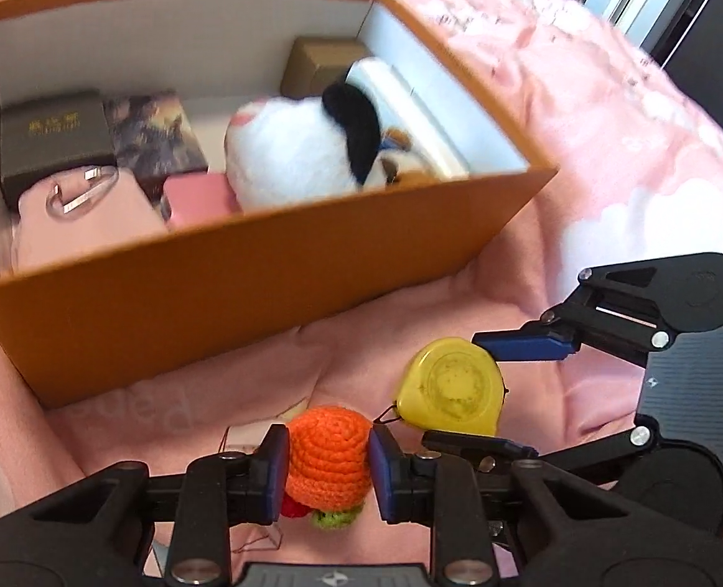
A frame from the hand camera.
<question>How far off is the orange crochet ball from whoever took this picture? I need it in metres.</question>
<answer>0.142m.</answer>
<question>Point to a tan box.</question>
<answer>(320, 63)</answer>
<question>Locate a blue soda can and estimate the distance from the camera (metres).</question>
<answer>Not visible.</answer>
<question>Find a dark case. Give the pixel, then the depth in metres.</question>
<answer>(53, 138), 0.222m</answer>
